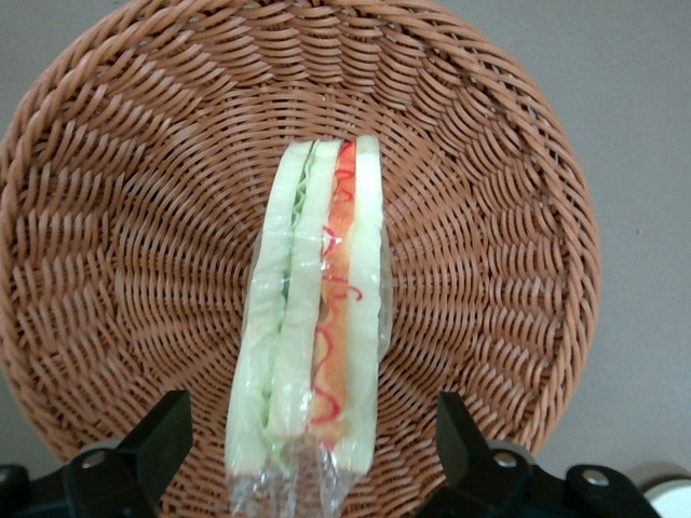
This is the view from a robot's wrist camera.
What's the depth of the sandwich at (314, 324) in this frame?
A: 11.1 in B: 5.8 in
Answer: B
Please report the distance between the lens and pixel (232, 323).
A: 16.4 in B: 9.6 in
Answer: B
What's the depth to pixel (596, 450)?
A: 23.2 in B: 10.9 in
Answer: B
